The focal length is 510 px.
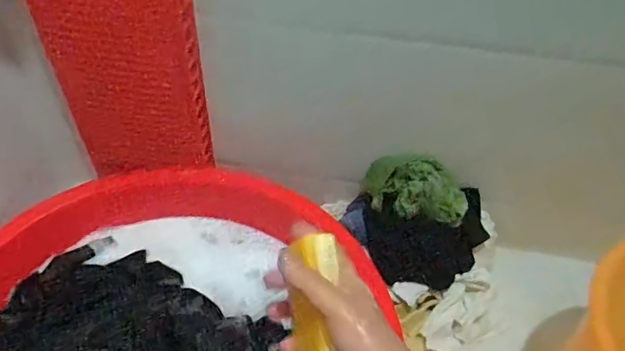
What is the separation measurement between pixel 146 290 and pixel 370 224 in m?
0.371

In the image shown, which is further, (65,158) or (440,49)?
(65,158)

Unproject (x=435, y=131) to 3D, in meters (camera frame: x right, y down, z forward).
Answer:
(0.215, -0.076, 0.885)

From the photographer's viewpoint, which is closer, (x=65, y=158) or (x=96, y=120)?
(x=96, y=120)

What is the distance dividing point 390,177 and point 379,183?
0.020 m

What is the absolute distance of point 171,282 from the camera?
2.657ft

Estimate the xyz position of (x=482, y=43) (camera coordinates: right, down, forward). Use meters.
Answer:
(0.249, -0.194, 0.739)

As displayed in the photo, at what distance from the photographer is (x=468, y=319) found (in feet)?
2.633

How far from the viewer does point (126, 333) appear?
2.383 feet

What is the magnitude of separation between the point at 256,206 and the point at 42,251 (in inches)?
13.89

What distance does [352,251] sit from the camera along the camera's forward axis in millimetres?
721

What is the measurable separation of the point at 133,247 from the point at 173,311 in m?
0.150

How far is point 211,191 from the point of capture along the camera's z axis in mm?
804

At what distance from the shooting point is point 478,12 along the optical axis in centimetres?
73.7

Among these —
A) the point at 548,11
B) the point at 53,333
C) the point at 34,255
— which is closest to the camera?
the point at 548,11

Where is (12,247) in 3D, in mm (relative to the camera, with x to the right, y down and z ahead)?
(-460, 111, 780)

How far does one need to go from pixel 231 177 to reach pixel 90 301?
28.4 centimetres

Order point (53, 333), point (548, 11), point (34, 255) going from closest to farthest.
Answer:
point (548, 11) → point (53, 333) → point (34, 255)

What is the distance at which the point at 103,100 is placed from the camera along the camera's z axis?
75.8cm

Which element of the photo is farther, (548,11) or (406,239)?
(406,239)

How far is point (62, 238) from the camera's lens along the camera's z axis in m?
0.824

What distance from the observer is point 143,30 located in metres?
0.689

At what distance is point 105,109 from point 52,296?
11.57 inches
